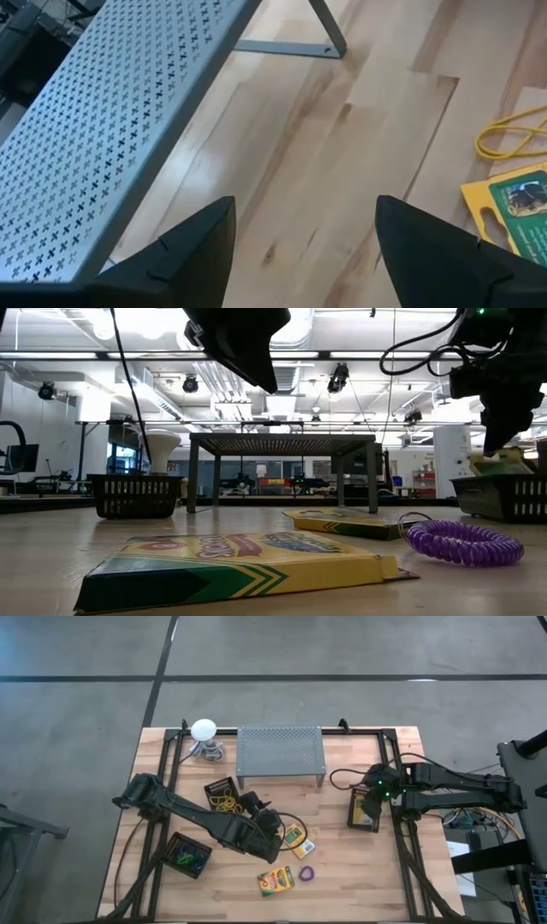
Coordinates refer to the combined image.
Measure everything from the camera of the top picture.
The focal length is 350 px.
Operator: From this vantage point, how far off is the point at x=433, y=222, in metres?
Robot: 0.085 metres.
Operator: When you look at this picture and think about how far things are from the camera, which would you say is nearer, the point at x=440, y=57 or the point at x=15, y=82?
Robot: The point at x=440, y=57.
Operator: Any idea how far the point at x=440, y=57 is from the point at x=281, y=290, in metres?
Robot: 0.235 metres.
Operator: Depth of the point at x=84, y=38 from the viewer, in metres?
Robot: 0.343 metres.
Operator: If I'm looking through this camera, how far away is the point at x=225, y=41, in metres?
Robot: 0.231 metres.
